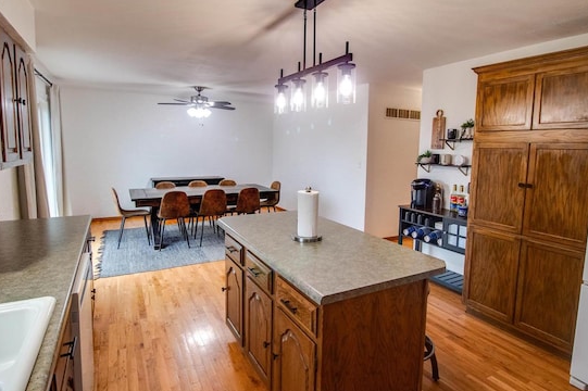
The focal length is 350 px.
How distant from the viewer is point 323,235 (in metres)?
2.31

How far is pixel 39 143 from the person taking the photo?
10.5ft

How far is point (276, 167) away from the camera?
8015mm

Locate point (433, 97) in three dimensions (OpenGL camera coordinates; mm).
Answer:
(1606, 1139, -4162)

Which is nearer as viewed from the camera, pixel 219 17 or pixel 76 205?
pixel 219 17

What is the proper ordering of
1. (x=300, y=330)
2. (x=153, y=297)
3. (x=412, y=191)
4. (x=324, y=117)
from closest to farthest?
1. (x=300, y=330)
2. (x=153, y=297)
3. (x=412, y=191)
4. (x=324, y=117)

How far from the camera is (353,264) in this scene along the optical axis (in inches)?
69.1

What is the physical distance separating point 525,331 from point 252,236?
222cm

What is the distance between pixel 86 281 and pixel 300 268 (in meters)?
1.26

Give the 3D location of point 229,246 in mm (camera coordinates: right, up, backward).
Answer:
(-451, -354, -2465)

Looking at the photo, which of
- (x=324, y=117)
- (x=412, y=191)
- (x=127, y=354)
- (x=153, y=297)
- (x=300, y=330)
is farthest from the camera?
(x=324, y=117)

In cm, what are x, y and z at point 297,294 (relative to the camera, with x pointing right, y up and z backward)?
(1, -45, -162)

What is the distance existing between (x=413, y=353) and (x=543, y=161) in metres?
1.81

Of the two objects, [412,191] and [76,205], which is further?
[76,205]

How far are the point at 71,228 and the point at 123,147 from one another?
4634 mm

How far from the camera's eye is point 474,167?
10.1 ft

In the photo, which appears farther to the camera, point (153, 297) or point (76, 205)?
point (76, 205)

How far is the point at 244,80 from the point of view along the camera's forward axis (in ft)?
16.6

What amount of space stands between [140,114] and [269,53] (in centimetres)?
408

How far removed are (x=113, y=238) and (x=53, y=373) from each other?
4746 millimetres

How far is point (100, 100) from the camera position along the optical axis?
6304 mm

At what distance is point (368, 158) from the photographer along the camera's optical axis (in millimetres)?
5294

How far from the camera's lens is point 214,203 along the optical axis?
5.04m
